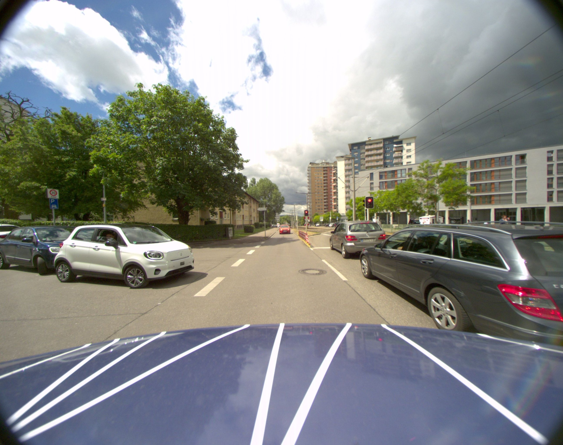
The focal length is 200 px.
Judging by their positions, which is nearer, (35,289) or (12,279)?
(35,289)

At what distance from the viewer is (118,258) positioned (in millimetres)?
4755

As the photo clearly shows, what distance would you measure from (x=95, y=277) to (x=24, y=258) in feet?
12.6

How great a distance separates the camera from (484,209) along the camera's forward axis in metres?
47.6

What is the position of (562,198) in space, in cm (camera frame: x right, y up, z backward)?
(5738, 525, -4049)

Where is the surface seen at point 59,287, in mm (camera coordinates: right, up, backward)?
(-5920, -1667, -5246)

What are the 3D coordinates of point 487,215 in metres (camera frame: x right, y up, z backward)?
(49.12, 2.26, -47.38)

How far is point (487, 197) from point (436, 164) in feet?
118

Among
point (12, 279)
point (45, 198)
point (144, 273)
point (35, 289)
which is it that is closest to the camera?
point (144, 273)

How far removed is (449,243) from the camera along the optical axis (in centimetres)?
277

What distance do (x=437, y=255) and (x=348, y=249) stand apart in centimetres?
500

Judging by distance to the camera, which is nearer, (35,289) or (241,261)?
(35,289)

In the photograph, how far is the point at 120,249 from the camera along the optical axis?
15.7ft

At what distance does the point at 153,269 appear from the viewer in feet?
15.4

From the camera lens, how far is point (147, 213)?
24.6 metres

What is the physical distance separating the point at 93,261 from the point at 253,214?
60.7 meters

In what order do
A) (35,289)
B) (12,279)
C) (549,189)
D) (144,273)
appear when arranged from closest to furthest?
(144,273), (35,289), (12,279), (549,189)

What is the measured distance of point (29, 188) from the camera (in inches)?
540

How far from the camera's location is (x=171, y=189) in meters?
16.1

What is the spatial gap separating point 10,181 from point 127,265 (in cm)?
1834

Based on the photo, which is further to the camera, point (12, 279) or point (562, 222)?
point (562, 222)

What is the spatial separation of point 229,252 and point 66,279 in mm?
6925

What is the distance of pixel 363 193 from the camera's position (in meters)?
57.8
